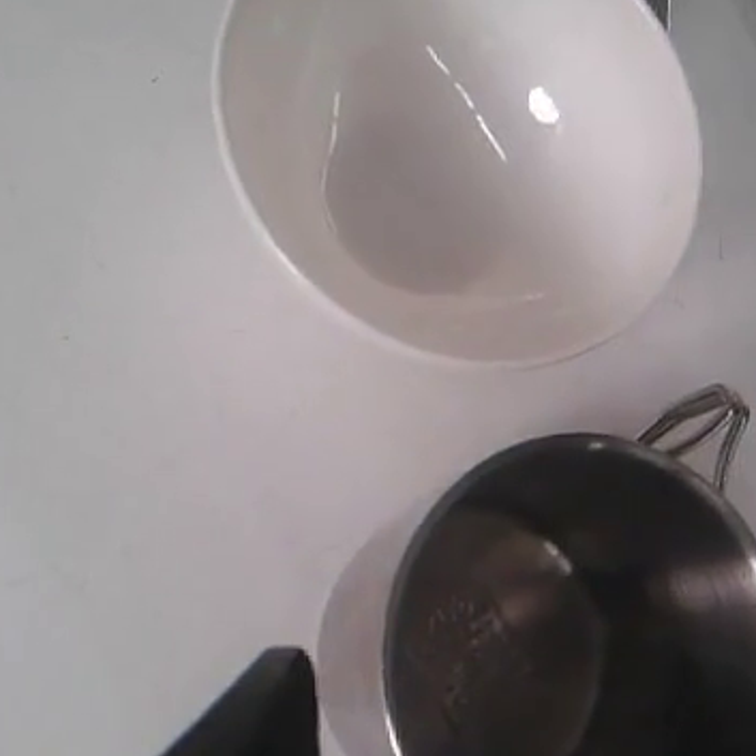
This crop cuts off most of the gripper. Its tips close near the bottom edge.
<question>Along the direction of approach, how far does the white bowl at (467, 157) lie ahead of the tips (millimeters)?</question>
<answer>188 mm</answer>
